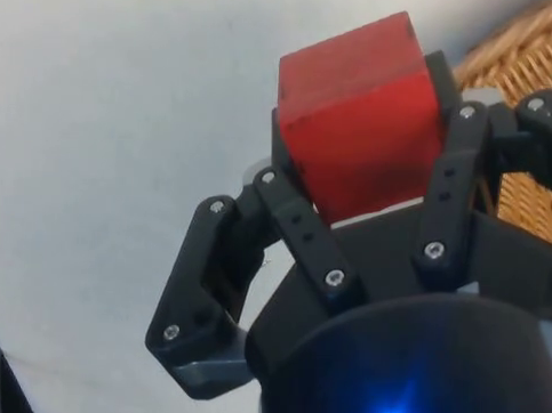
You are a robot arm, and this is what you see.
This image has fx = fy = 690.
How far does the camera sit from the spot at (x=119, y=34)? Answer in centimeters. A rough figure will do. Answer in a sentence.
Looking through the camera, the spot at (x=119, y=34) is about 39 cm away.
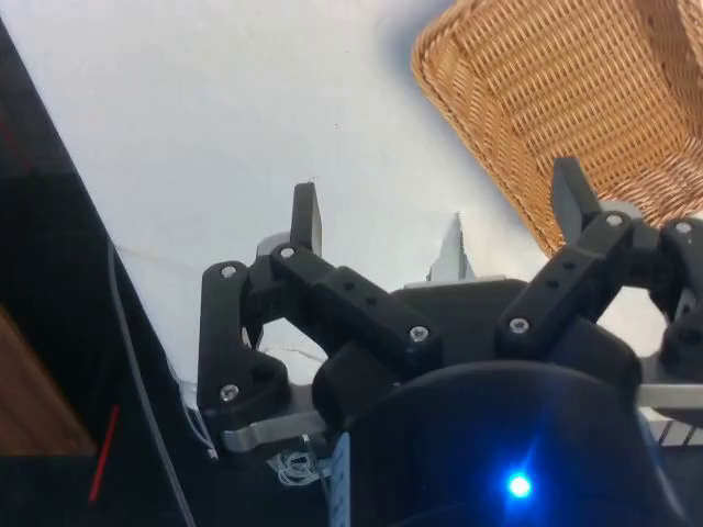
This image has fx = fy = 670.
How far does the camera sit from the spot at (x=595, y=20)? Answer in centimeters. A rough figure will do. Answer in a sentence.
Looking through the camera, the spot at (x=595, y=20) is about 53 cm away.
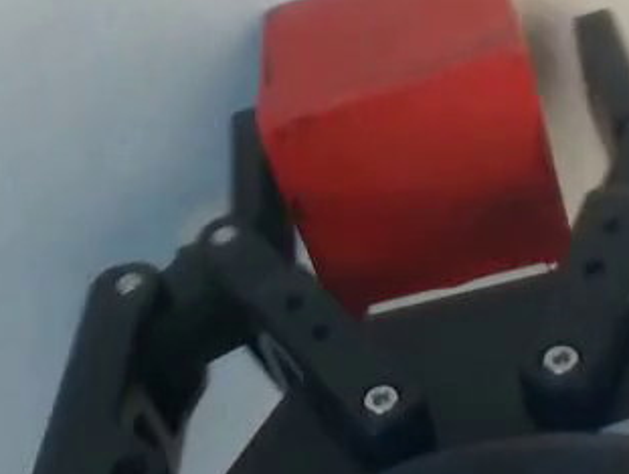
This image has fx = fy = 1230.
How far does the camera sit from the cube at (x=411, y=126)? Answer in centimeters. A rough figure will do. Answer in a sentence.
Looking through the camera, the cube at (x=411, y=126) is about 21 cm away.
